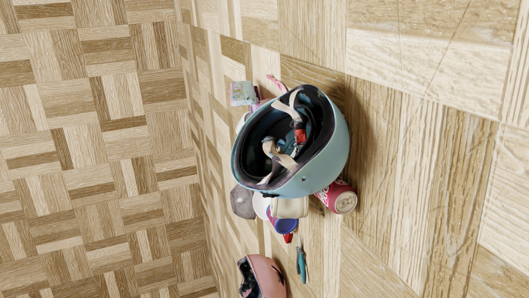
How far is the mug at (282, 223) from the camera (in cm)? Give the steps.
Edge pixels: (265, 211), (297, 227)
Actual size parallel to the image plane ~ 10.6 cm
Size in the image = sqrt((297 - 265)**2 + (227 - 211)**2) = 36 px
Focal length ~ 380 px
Depth = focal length * actual size / size in the image = 380 * 10.6 / 36 = 111.9 cm
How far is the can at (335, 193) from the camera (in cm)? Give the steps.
Edge pixels: (327, 186), (352, 210)
Actual size parallel to the image plane ~ 7.4 cm
Size in the image = sqrt((352 - 327)**2 + (210 - 186)**2) = 35 px
Depth = focal length * actual size / size in the image = 380 * 7.4 / 35 = 80.3 cm
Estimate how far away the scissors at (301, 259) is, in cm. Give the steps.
Edge pixels: (298, 235), (302, 283)
Actual size parallel to the image plane ~ 14.3 cm
Size in the image = sqrt((302 - 298)**2 + (283 - 235)**2) = 48 px
Depth = focal length * actual size / size in the image = 380 * 14.3 / 48 = 113.2 cm
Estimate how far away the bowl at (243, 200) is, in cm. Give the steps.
Edge pixels: (238, 184), (242, 218)
Actual size parallel to the image plane ~ 11.9 cm
Size in the image = sqrt((242 - 238)**2 + (218 - 184)**2) = 34 px
Depth = focal length * actual size / size in the image = 380 * 11.9 / 34 = 133.0 cm
